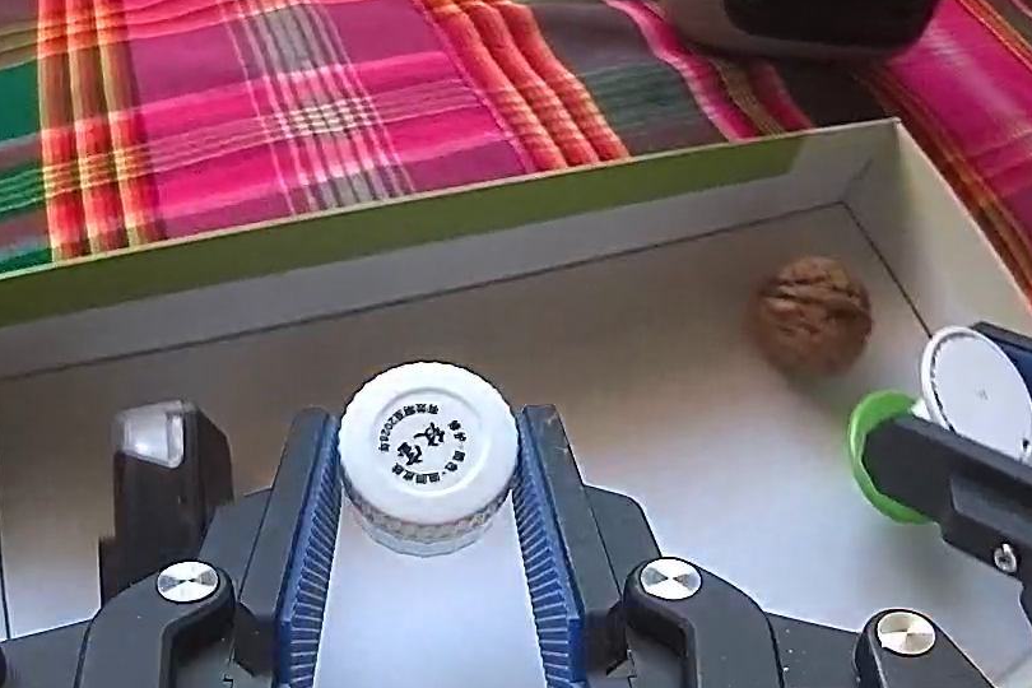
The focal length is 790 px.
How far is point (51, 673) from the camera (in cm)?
6.5
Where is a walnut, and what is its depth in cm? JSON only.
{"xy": [808, 305], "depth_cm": 16.4}
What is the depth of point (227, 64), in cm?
22.9
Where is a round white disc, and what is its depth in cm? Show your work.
Position in the image: (426, 442)
Edge pixels: (339, 458), (516, 458)
Apparent size = 516 - 339 = 177 px
Real size ≈ 2.6 cm
Distance = focal length · real size / apparent size = 790 · 2.6 / 177 = 11.6 cm
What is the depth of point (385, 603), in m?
0.137
